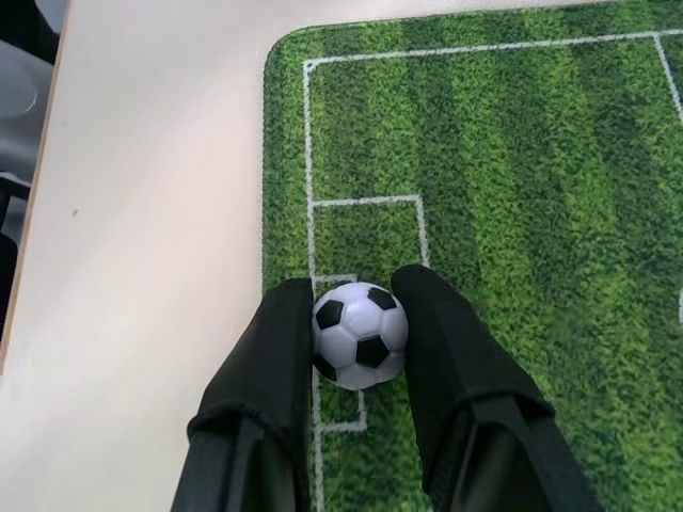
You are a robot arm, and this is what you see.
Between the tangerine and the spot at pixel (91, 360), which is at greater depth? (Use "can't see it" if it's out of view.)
can't see it
